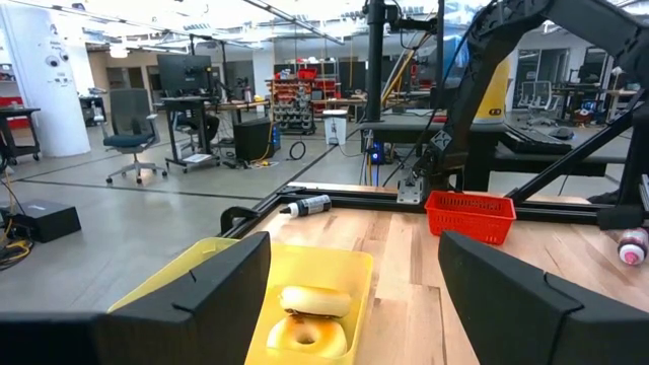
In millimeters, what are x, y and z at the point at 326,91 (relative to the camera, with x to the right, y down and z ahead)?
(-24, -1549, 5403)

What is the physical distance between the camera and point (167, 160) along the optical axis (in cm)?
459.7

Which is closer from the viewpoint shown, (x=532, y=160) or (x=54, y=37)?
(x=532, y=160)

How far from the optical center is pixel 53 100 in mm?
4821

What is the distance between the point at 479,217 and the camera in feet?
1.877

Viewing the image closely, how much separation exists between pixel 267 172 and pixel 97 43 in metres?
3.748

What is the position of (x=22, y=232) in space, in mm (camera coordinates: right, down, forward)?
(-2470, 380, 2632)

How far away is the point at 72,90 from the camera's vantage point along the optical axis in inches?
197.52

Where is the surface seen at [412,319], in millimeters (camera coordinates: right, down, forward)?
(104, 164, 400)

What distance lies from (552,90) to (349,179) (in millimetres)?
3257

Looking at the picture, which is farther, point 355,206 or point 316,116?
point 316,116

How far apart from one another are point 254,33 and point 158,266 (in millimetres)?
4360

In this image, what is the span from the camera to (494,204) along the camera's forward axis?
2.085 feet

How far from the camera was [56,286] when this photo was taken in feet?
6.476

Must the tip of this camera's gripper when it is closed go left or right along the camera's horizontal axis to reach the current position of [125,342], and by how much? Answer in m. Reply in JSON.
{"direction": "left", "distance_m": 0.036}

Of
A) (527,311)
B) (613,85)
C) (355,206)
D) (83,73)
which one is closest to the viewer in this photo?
(527,311)

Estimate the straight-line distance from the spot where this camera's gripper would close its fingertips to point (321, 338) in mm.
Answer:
268

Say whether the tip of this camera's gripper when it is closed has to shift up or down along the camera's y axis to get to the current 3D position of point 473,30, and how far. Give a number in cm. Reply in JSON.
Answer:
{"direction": "up", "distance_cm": 28.0}

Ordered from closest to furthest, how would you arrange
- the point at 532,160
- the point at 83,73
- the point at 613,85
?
the point at 532,160 < the point at 613,85 < the point at 83,73

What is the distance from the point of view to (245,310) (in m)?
0.083

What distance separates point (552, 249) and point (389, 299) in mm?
324

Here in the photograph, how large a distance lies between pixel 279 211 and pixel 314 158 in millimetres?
4111

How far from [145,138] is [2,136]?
263.4 cm

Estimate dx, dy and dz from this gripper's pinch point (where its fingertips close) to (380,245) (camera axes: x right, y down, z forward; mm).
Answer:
(86, 89, 480)

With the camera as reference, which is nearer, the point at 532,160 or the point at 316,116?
the point at 532,160

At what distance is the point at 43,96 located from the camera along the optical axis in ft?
15.552

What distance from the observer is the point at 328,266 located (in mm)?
456
